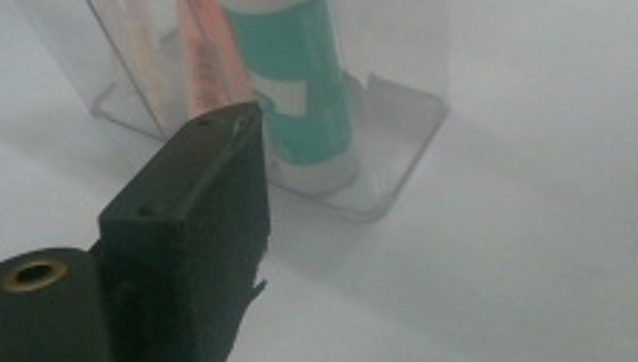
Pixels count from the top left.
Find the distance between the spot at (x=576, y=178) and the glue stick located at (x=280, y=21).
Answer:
11.0 centimetres.
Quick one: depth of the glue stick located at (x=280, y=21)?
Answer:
14.0 centimetres.
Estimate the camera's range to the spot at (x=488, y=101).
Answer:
21.6 centimetres.
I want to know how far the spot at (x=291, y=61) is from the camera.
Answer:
15.1 centimetres.
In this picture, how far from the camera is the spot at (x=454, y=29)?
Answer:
24.5 centimetres.
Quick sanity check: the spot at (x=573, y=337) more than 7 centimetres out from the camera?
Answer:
Yep.
